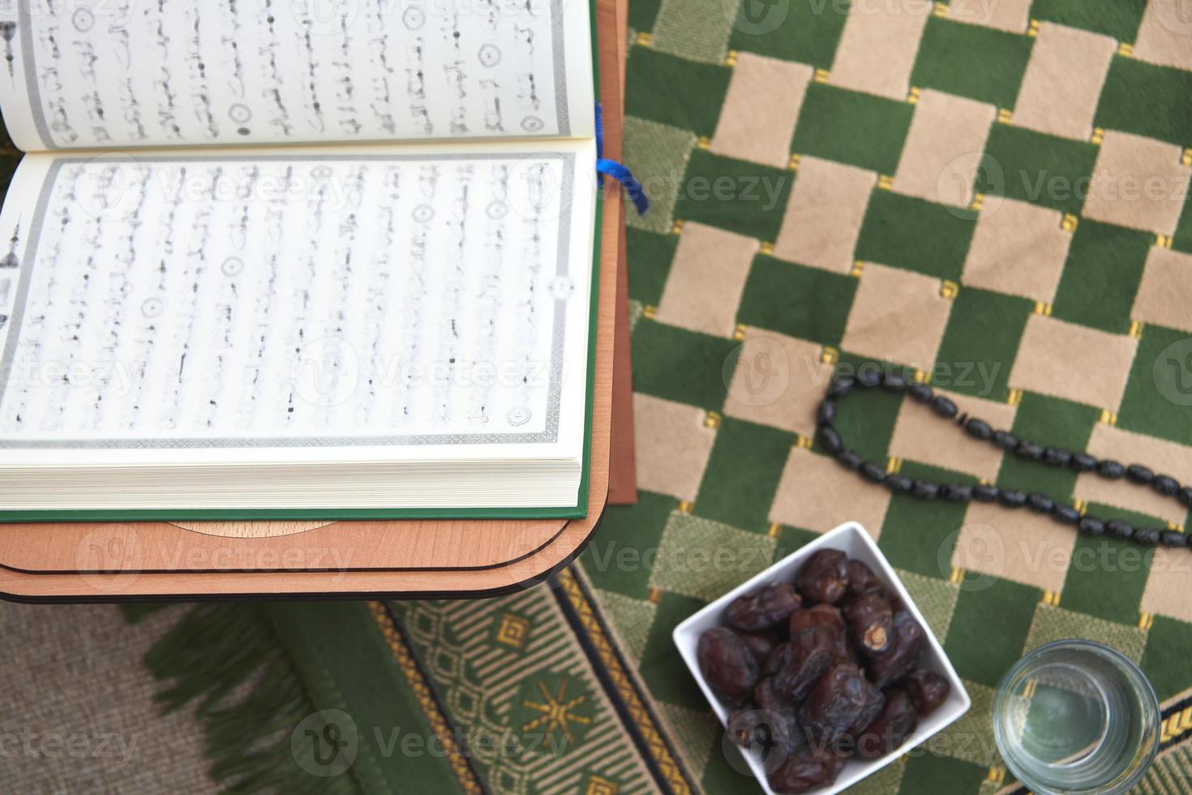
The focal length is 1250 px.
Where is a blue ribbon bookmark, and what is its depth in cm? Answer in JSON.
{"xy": [619, 169], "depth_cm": 45.8}
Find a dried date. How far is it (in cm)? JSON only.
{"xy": [834, 703], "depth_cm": 51.0}
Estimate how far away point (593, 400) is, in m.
0.44
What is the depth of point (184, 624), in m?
0.59
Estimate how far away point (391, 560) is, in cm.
42.5
